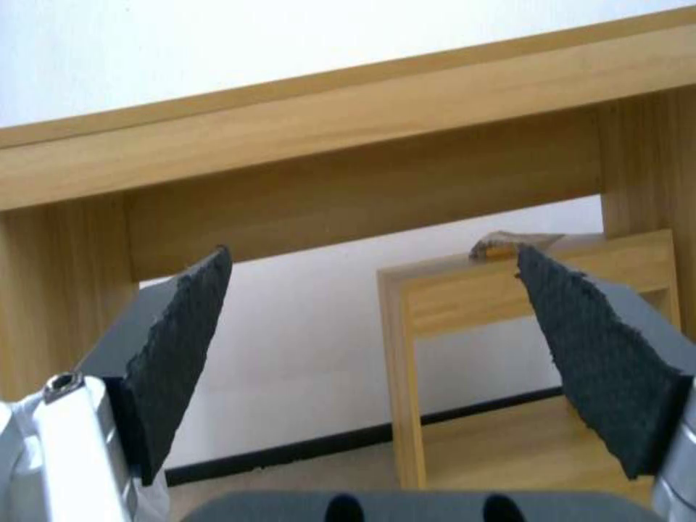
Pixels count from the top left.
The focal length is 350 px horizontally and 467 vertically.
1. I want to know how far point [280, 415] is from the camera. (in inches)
About 49.5 inches.
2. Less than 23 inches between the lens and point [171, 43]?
Nope.
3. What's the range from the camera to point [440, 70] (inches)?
About 23.2 inches.
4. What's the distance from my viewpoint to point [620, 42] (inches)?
About 23.7 inches.
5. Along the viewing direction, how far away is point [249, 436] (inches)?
About 49.4 inches.
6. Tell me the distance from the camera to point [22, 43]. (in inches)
About 45.8 inches.
